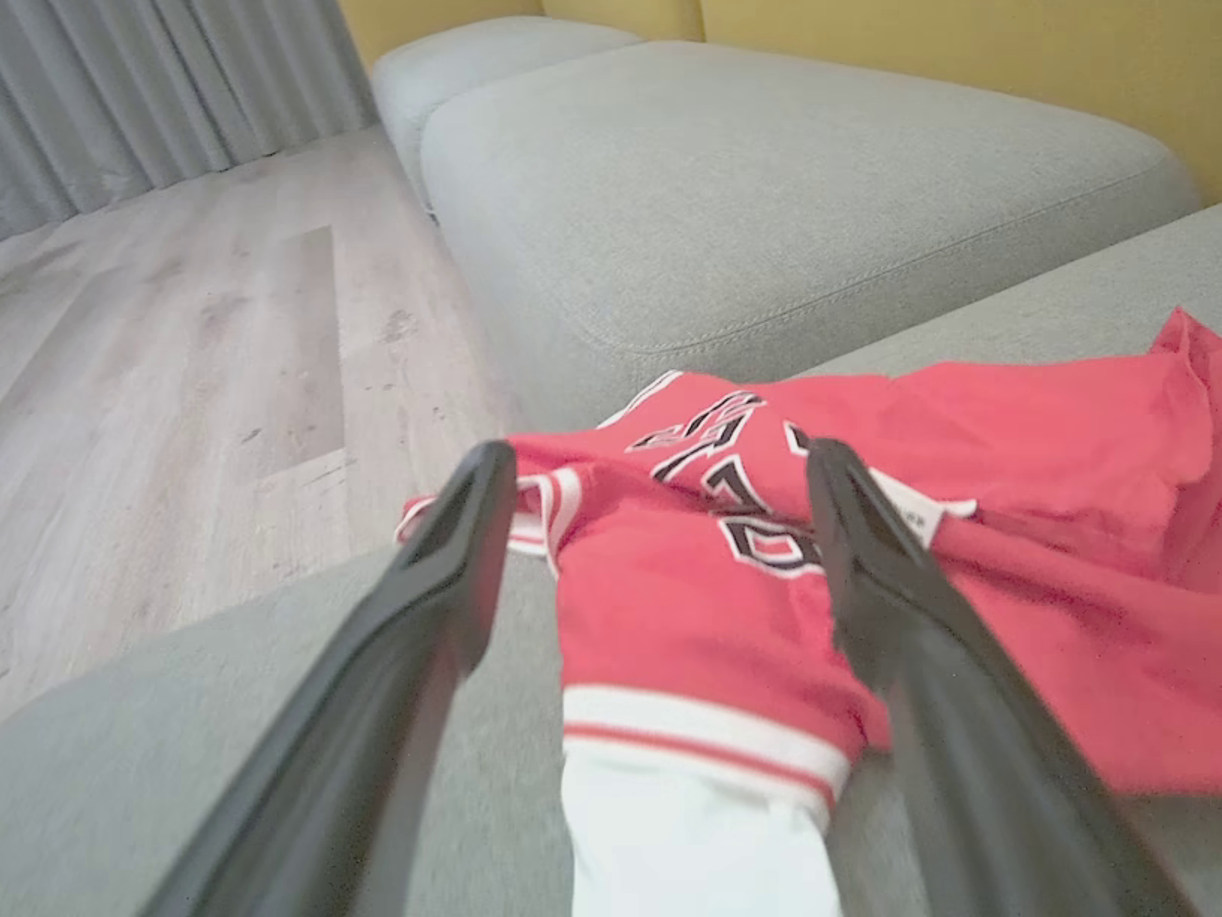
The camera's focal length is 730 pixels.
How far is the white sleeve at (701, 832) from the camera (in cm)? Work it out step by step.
Actual span ≈ 6.3 cm
Opposite edges: (569, 832), (821, 832)
Span in the image = 821 - 569 = 252 px
Depth = focal length × actual span / span in the image = 730 × 6.3 / 252 = 18.2 cm
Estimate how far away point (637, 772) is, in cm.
18.5
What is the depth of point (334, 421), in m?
1.140
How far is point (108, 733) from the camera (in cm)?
27.0
